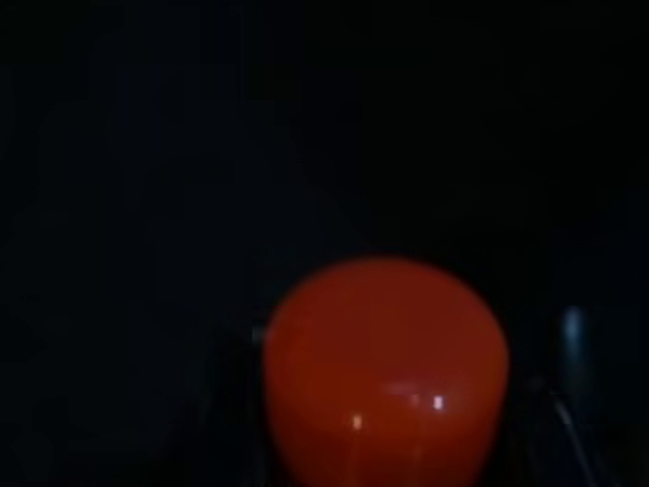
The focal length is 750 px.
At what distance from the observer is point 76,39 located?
54.1 cm

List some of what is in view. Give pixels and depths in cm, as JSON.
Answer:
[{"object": "red-capped bottle", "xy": [382, 386], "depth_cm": 7.1}]

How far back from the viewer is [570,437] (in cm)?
7.9

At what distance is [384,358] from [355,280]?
0.013 meters

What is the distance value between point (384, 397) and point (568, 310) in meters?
0.577

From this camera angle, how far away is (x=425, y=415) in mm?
70

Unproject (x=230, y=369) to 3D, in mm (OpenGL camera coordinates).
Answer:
(-11, -15, -86)

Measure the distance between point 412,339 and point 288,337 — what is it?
0.013 meters

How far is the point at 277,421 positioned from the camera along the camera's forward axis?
7.6cm

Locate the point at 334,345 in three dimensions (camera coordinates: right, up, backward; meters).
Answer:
(0.001, -0.010, -0.075)

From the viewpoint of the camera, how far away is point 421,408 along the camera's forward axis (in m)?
0.070

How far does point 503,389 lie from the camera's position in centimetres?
7.5

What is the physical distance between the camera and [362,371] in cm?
7.2

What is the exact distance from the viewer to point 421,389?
71 mm
